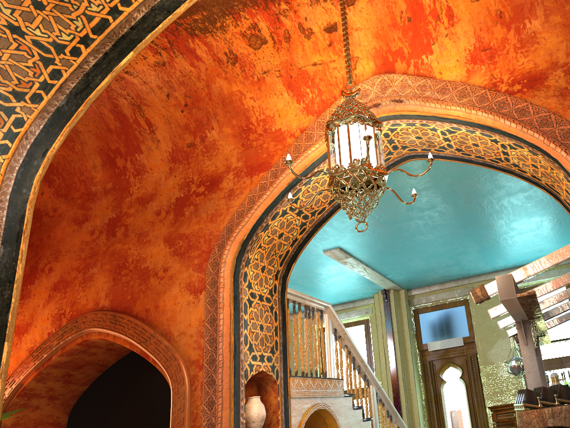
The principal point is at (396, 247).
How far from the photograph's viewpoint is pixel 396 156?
5.86 m

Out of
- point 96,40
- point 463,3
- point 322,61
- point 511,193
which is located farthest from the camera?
point 511,193

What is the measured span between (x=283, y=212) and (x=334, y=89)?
1.48 m

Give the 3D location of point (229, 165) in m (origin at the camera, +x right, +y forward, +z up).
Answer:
(-1.98, 5.47, 0.95)

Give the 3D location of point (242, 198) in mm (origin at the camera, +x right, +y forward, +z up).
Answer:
(-1754, 5291, 556)

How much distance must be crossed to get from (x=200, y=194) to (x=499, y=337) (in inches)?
323

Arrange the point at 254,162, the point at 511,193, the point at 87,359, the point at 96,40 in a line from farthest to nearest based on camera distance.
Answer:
the point at 511,193, the point at 87,359, the point at 254,162, the point at 96,40

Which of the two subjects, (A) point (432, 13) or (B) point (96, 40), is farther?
(A) point (432, 13)

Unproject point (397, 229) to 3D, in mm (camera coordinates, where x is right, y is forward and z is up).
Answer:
(-44, 8408, 321)

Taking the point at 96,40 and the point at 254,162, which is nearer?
the point at 96,40

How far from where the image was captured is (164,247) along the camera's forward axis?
547 centimetres

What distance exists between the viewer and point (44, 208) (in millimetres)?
6264

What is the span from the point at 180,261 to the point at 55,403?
2.73 m

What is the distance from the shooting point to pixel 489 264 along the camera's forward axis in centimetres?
1127

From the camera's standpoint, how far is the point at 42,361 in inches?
219

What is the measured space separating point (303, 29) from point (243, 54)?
728mm

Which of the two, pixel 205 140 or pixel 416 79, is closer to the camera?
pixel 416 79

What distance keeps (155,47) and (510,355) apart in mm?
9539

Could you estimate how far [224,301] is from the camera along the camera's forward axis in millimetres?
4909

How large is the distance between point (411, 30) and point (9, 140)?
3.43 meters

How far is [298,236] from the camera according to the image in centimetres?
595

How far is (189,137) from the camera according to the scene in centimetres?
556

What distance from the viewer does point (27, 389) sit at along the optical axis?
5.63 meters
